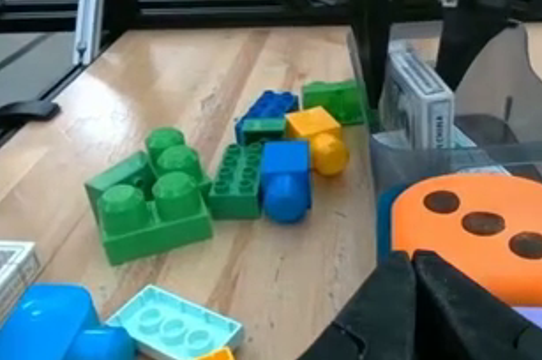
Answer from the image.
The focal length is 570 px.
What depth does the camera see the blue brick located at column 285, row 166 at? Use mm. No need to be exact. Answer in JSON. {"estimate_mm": 371}
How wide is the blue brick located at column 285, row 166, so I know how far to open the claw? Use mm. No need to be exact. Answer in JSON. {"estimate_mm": 32}
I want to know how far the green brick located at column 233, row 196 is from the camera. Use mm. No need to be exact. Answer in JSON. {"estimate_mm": 368}
